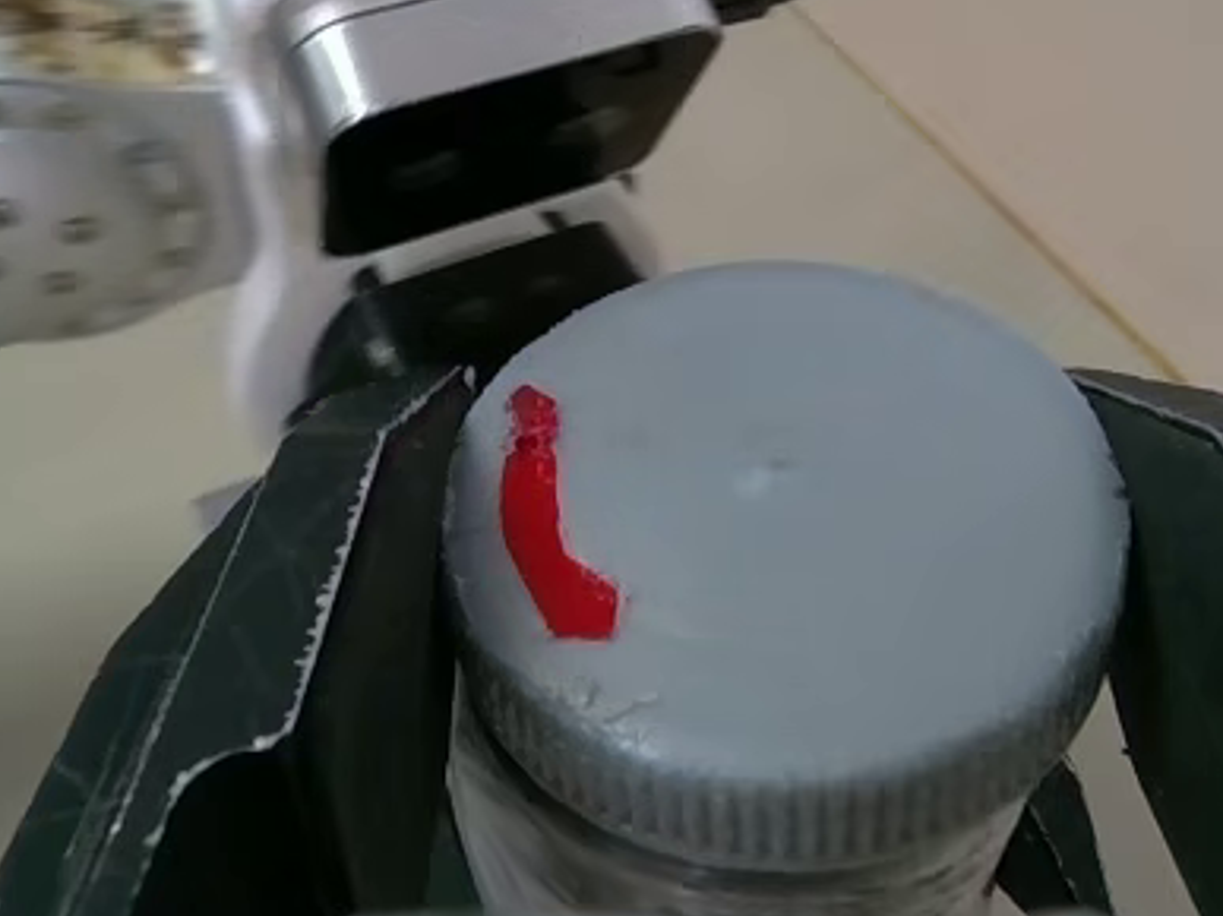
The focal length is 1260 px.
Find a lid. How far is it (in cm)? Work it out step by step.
Location: (778, 535)
Edges: (450, 566), (1123, 566)
Size in pixels = 1123 − 450 = 673 px
Actual size ≈ 4.4 cm
Depth = focal length × actual size / size in pixels = 1260 × 4.4 / 673 = 8.2 cm
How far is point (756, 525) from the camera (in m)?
0.082
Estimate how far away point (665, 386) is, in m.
0.091
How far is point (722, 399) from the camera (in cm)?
9.0
